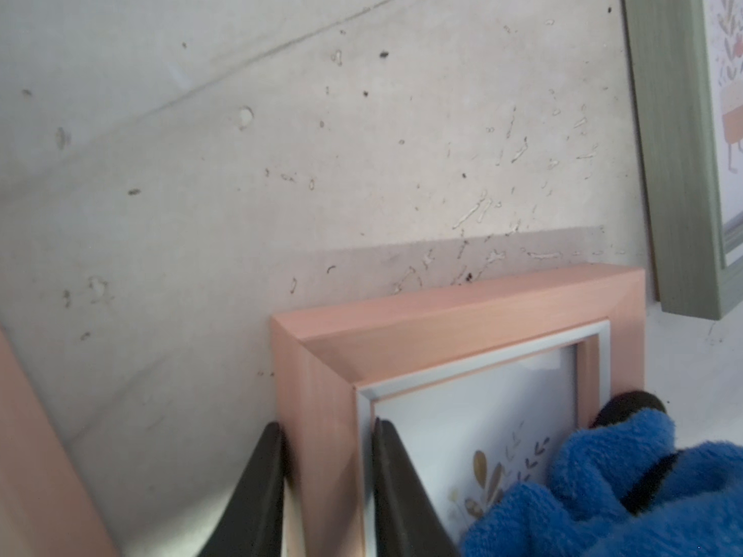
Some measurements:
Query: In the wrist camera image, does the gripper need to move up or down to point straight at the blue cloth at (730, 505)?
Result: down
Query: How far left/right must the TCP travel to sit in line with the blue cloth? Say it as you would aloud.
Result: right: eleven centimetres
